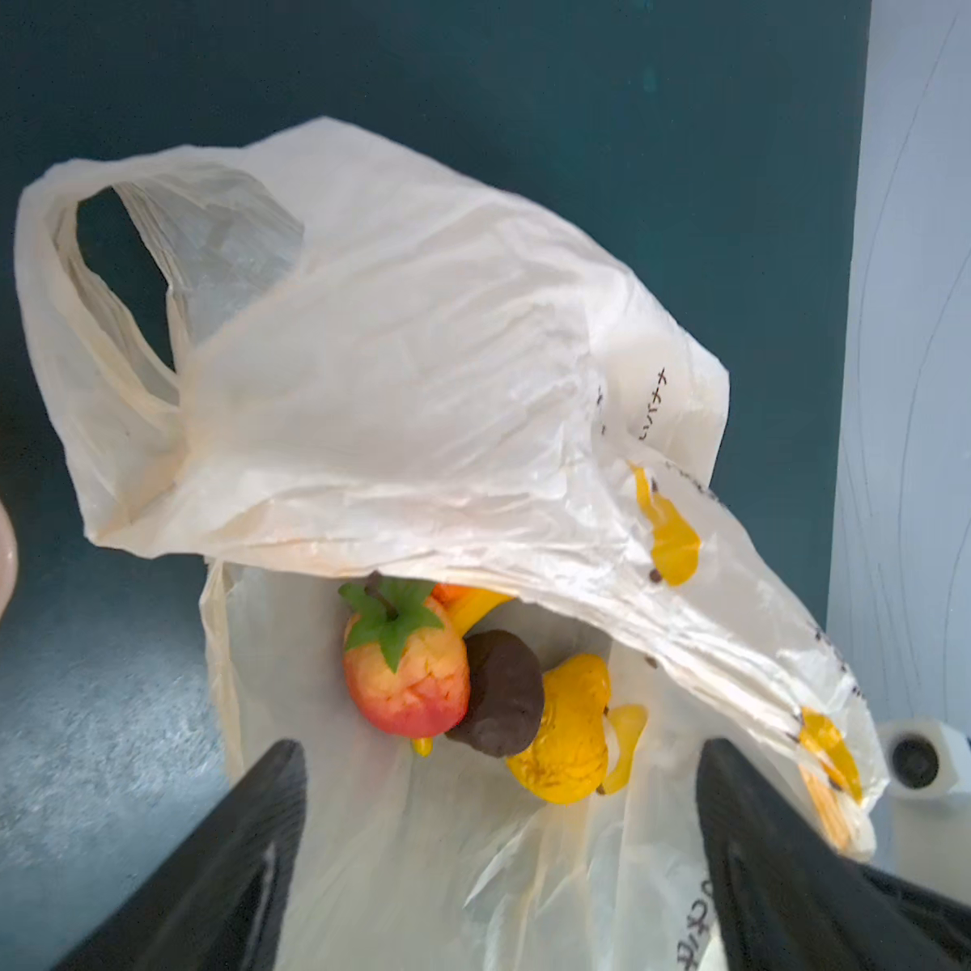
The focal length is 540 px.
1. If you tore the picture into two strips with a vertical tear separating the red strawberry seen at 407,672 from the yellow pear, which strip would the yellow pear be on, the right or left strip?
Right.
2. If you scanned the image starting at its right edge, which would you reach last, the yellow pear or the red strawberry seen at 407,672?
The red strawberry.
